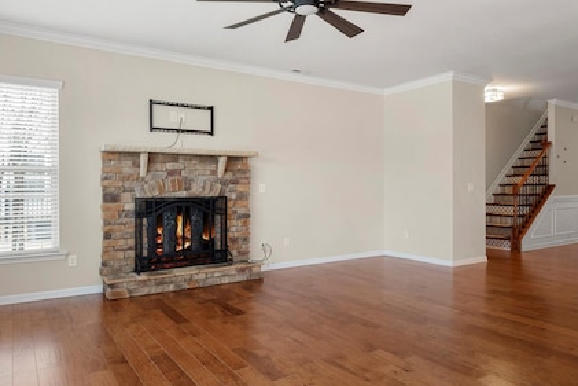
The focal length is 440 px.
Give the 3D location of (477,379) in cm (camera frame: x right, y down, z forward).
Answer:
(110, 110, 257)

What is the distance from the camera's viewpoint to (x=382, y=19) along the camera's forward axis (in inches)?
161

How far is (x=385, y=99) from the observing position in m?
7.05

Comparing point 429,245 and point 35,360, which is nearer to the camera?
point 35,360

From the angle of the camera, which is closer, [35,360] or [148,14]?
[35,360]

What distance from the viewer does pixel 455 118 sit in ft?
19.8

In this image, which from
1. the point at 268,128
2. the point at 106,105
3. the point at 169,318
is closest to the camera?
the point at 169,318

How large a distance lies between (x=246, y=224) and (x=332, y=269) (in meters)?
1.33

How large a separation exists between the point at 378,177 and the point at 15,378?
5457mm

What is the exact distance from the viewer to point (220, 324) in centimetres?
364

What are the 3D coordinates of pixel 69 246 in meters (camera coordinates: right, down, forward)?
(-2.27, 0.55, 4.61)

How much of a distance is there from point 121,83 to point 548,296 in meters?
5.06

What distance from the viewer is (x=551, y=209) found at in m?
8.01

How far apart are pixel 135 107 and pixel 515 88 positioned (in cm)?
574

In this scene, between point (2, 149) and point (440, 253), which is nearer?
point (2, 149)

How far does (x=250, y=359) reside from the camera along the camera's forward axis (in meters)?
2.93

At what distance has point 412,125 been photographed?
6610mm

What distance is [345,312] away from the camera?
13.0 feet

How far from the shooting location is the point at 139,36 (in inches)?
181

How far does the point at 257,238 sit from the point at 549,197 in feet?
18.4

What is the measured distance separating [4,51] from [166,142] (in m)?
1.75

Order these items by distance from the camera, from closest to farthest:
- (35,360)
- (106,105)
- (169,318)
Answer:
(35,360), (169,318), (106,105)

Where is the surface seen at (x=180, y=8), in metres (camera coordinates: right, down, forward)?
(-0.95, -1.62, 3.88)
